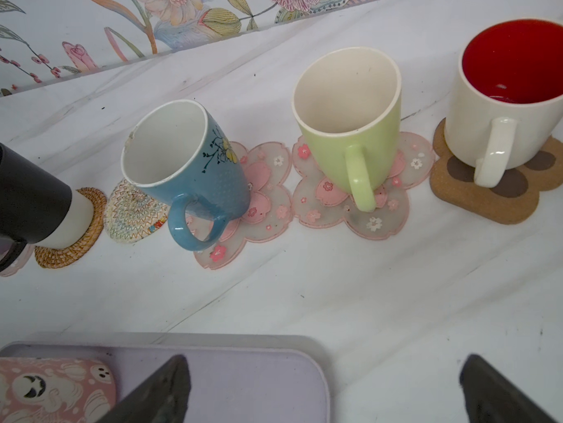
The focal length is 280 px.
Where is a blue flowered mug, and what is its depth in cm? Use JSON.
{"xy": [197, 167], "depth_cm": 22.1}
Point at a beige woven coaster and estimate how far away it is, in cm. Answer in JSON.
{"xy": [51, 258], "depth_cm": 35.1}
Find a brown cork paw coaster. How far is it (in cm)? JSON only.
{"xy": [506, 203], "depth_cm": 24.0}
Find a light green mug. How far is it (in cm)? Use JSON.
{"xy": [347, 89], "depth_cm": 24.6}
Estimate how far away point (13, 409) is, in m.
0.18
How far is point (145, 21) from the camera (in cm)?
48.5
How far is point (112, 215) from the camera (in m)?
0.35
